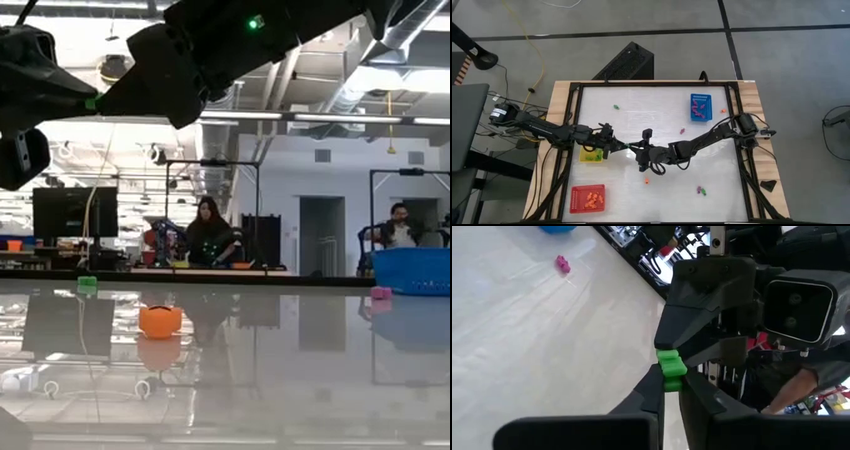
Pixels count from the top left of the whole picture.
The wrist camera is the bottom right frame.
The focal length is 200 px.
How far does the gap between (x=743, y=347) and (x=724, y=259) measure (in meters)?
0.073

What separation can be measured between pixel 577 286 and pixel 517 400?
0.832 feet

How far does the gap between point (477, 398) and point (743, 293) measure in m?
0.237

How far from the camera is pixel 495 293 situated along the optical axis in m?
0.245

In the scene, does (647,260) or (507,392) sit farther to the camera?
(647,260)

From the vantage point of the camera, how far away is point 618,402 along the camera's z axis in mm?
301

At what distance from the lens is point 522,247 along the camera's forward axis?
0.329 metres

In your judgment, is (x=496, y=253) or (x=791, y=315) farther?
(x=496, y=253)

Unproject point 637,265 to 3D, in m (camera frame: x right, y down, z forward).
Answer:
(-0.052, -0.250, 0.670)

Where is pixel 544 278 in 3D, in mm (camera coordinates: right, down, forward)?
(-178, -101, 331)

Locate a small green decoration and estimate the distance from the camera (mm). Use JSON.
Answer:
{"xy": [669, 368], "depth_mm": 92}

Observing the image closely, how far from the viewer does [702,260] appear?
0.493 ft

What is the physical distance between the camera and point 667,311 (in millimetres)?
135

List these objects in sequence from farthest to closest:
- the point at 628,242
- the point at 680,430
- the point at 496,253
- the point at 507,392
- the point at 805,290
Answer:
1. the point at 628,242
2. the point at 680,430
3. the point at 496,253
4. the point at 507,392
5. the point at 805,290

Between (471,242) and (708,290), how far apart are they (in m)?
0.314

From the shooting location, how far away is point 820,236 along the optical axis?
0.581 ft

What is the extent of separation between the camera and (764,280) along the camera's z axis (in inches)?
6.46

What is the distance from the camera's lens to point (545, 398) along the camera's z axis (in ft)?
0.715
